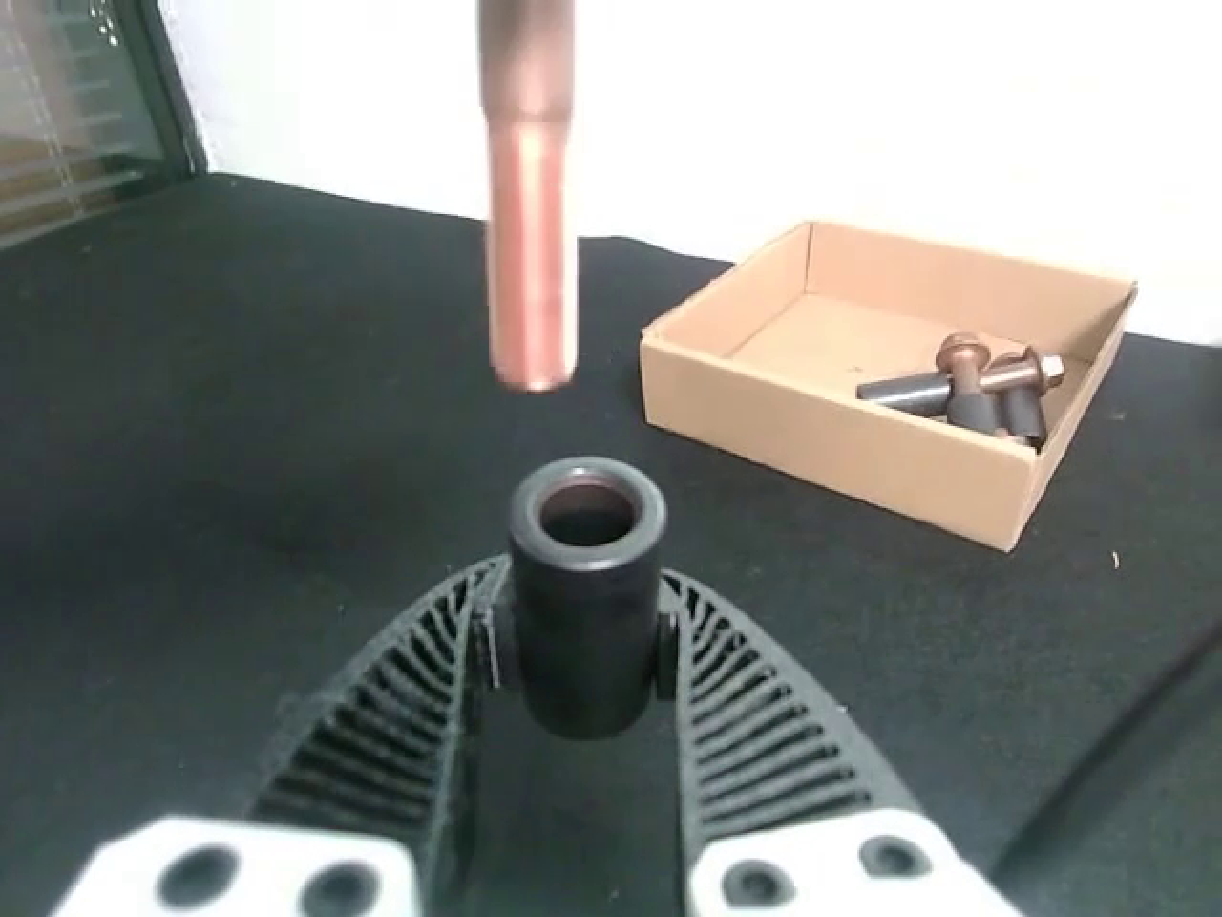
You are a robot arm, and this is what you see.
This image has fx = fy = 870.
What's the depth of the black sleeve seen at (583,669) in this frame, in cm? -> roughly 11.4 centimetres
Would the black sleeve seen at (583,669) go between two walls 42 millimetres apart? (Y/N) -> Y
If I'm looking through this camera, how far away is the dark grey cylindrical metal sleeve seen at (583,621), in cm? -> roughly 10.7 centimetres
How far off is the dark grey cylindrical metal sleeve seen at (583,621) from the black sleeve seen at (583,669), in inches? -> roughly 0.4 inches
